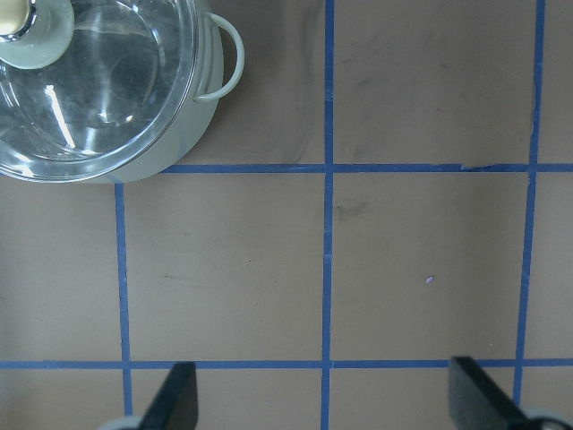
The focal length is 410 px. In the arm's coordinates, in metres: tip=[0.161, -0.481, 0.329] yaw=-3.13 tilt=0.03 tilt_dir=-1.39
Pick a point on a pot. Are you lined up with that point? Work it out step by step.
Pot: pixel (112, 89)
Where the gripper would land: (301, 247)
Error right in the picture ≈ -0.176 m
Error up in the picture ≈ 0.164 m
Picture right, in the arm's axes = (cos(yaw), sin(yaw)) = (cos(-3.13), sin(-3.13)) = (-1.000, -0.012)
Picture up, in the arm's axes = (-sin(yaw), cos(yaw)) = (0.012, -1.000)
Move = error right × picture right + error up × picture up = -0.176 × (-1.000, -0.012) + 0.164 × (0.012, -1.000) = (0.178, -0.162) m
Goal = tip + move = (0.161, -0.481) + (0.178, -0.162) = (0.339, -0.643) m
Length of the move = √(0.178² + (-0.162)²) = 0.241 m
Lined up (within 0.02 m)? 0.241 ≥ 0.02, so no
